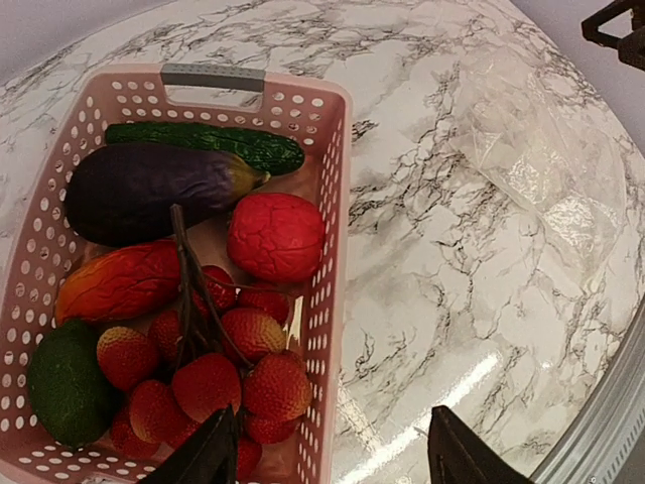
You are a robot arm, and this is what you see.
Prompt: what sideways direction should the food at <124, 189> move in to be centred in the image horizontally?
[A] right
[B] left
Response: A

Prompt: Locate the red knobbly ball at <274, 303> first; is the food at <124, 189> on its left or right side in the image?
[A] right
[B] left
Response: B

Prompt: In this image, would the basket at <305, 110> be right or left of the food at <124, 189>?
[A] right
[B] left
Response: A

